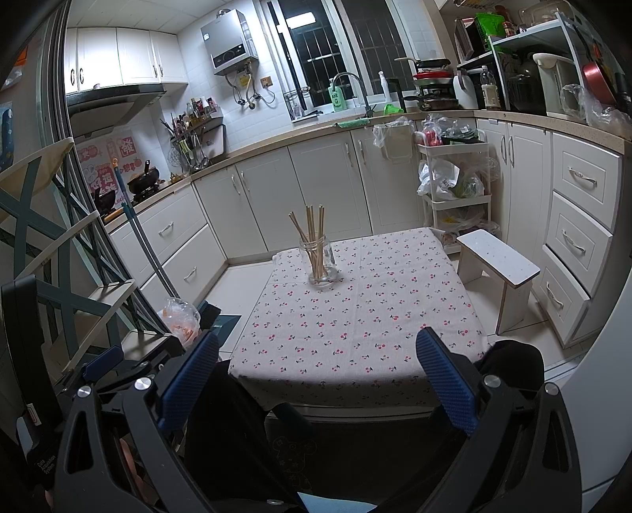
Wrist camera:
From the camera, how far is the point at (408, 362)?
372 mm

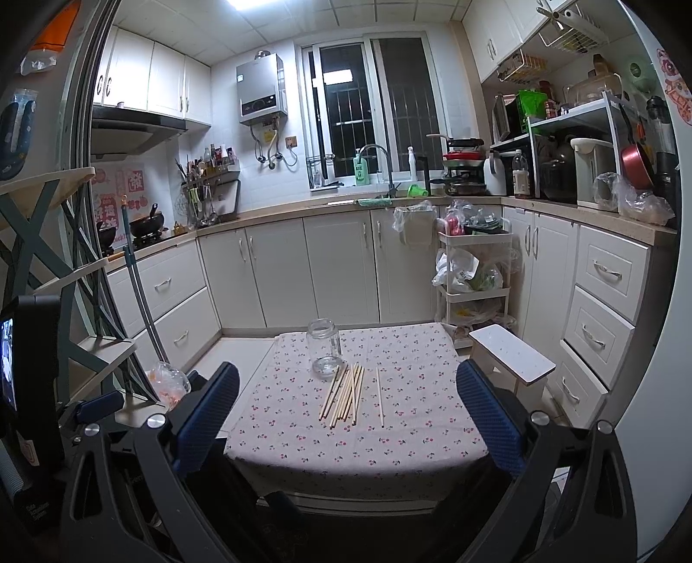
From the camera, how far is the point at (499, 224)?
1095 mm

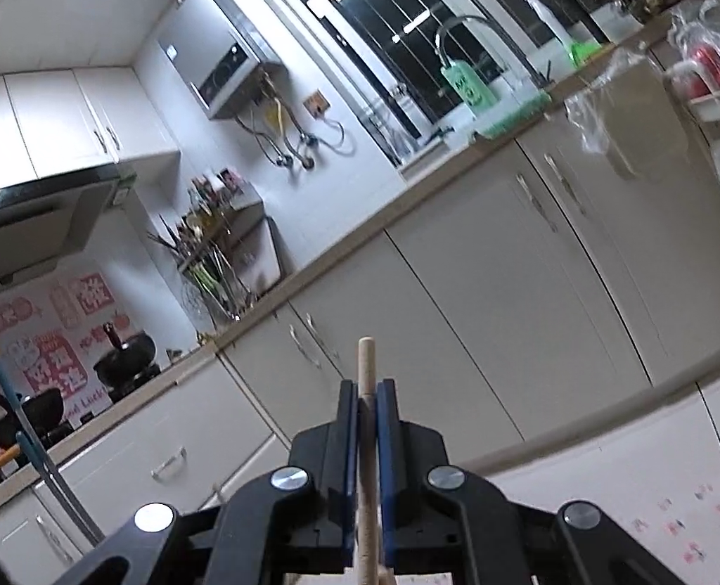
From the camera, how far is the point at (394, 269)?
1043 mm

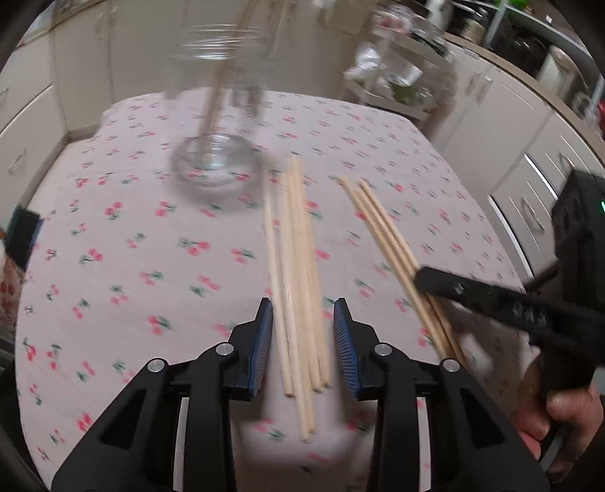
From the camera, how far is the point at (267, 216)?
167 mm

